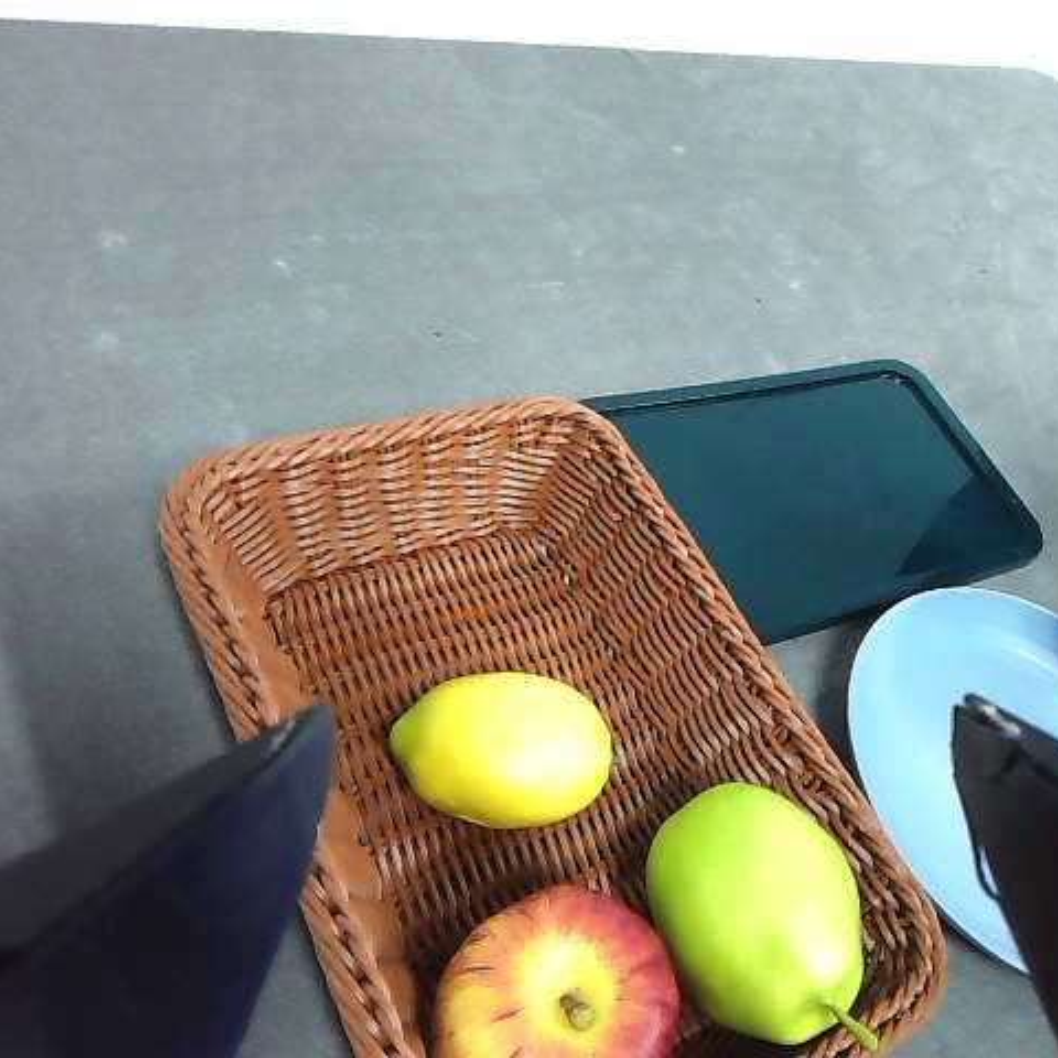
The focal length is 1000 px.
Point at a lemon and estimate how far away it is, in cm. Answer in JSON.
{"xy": [501, 748], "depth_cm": 34.8}
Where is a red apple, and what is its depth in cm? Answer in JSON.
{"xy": [558, 975], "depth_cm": 29.6}
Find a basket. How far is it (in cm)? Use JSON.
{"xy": [369, 516], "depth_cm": 43.2}
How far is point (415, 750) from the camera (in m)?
0.355
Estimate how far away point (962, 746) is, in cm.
13.1
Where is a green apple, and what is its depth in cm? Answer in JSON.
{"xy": [757, 909], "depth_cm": 32.4}
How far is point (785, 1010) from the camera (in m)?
0.316
